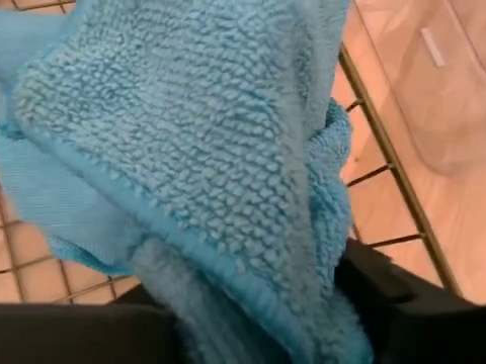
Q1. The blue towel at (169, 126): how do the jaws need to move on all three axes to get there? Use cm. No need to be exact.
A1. left 3; up 4; back 2

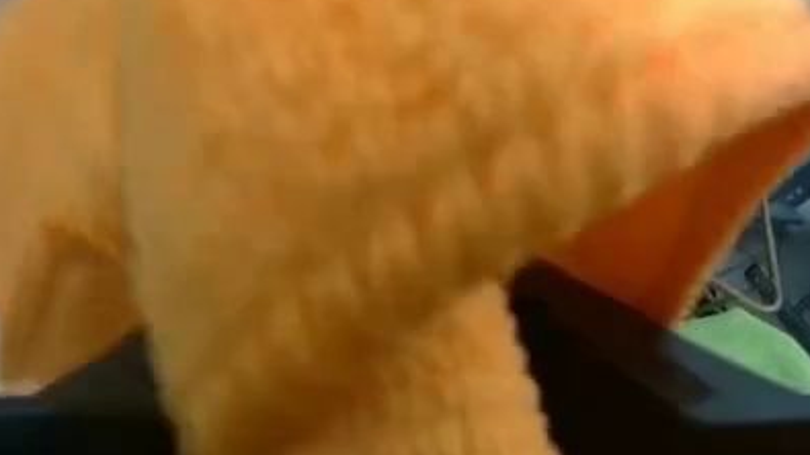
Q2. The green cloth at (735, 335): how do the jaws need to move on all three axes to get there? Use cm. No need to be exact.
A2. right 26; down 21; forward 26

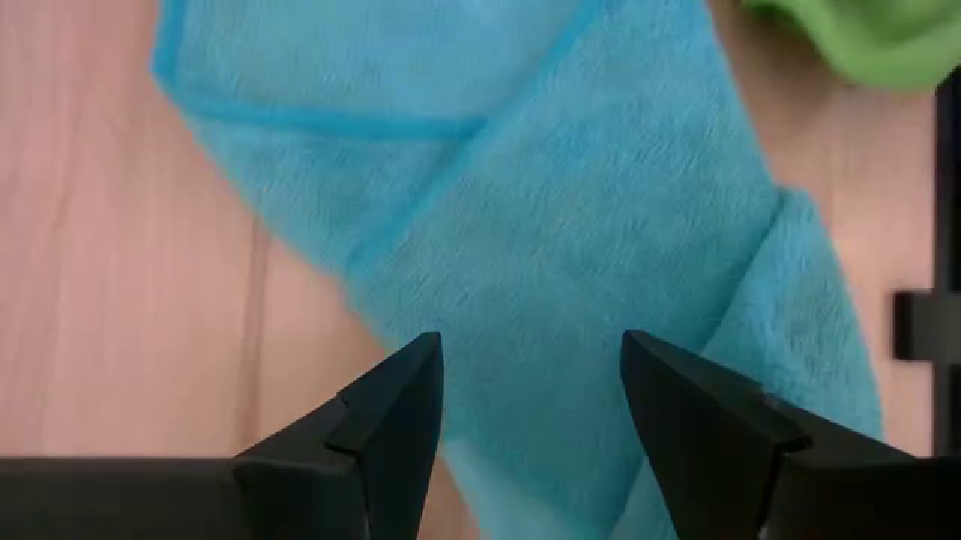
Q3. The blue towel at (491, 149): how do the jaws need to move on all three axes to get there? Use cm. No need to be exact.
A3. left 1; up 4; forward 5

